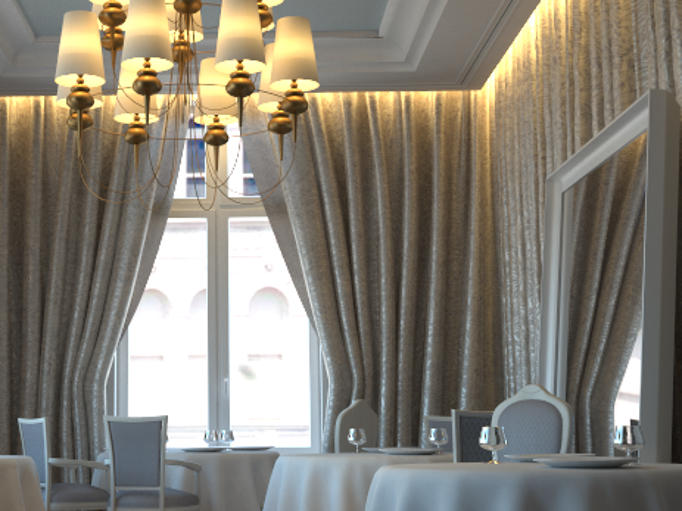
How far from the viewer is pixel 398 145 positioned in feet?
39.9

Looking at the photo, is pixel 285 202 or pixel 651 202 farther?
pixel 285 202

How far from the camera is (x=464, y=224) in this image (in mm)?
12117

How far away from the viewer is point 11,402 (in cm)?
1158

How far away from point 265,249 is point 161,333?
6.28 ft

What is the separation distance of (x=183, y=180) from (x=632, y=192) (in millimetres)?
12350

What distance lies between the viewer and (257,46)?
6.37 m

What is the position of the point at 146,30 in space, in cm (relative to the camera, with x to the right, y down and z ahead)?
(-94, -109, 625)

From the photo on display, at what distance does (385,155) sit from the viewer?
39.2ft

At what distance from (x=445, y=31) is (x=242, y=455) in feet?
12.0

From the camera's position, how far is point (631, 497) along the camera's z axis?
5.18 meters

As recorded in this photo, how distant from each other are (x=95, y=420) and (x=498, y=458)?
5.17 m

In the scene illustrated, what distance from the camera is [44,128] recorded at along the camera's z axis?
39.1 feet

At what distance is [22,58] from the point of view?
36.2 feet

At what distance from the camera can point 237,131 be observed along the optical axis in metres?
18.9

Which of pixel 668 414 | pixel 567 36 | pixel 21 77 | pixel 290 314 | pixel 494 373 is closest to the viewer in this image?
pixel 668 414

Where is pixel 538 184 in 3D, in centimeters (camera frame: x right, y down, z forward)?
(153, -55, 1037)

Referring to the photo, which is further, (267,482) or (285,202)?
(285,202)

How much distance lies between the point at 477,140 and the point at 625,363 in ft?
17.6

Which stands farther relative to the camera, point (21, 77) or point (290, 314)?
point (290, 314)

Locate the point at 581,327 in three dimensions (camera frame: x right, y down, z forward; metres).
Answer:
(1.40, 0.42, 7.89)

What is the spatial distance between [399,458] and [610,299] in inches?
68.5

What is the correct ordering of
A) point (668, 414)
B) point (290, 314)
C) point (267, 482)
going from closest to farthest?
point (668, 414) < point (267, 482) < point (290, 314)
